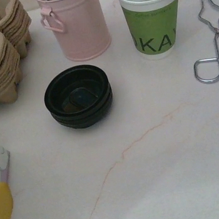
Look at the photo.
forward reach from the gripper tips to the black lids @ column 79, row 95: 9.6 inches
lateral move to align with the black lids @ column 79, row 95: 2.9 inches to the left
